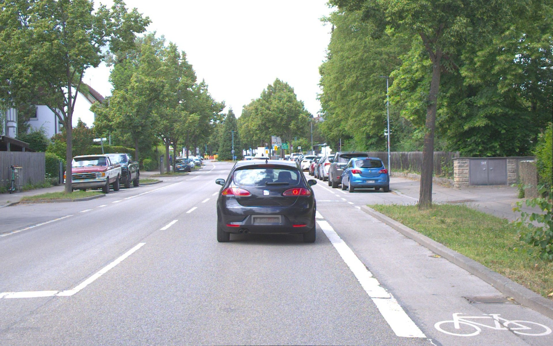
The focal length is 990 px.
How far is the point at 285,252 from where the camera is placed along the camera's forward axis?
15656 mm

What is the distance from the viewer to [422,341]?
822 centimetres

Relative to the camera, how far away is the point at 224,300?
33.9 ft

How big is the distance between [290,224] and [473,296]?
554 cm

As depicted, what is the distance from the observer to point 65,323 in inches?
352

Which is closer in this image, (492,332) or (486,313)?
(492,332)

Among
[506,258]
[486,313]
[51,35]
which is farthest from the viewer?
[51,35]

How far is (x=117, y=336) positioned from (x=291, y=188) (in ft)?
26.6

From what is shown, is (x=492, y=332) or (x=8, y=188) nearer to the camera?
(x=492, y=332)

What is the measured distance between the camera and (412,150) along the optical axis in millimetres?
56535

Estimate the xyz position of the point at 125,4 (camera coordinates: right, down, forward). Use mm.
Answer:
(-6297, -6936, 41704)

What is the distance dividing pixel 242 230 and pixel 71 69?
83.2 feet

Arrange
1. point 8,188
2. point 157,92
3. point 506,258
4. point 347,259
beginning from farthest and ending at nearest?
point 157,92 > point 8,188 > point 347,259 > point 506,258

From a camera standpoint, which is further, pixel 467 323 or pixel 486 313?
pixel 486 313

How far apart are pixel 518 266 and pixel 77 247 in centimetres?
765

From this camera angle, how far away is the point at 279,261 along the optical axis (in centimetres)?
1449

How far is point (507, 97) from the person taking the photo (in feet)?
128

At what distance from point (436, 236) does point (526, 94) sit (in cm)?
2310

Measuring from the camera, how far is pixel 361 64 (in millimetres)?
63710

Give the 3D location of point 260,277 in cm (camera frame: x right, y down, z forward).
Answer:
(-18, 134, 1233)

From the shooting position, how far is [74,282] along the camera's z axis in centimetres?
1191

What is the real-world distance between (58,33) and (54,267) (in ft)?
89.6

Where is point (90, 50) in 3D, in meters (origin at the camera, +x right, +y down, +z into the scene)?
(-7.38, -4.75, 39.59)
